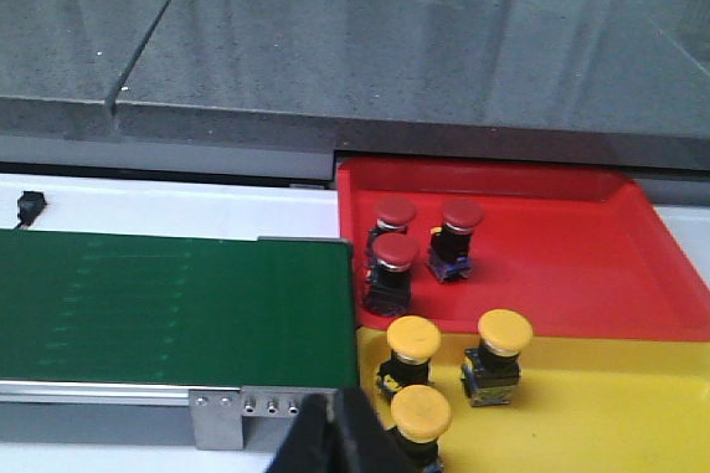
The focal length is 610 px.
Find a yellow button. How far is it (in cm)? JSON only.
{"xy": [421, 410], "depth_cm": 37.9}
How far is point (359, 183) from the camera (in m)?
0.667
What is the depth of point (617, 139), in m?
0.625
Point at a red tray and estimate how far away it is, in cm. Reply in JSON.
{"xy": [575, 252], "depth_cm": 61.5}
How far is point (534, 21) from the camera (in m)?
0.842
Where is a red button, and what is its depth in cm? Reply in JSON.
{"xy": [396, 211], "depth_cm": 52.7}
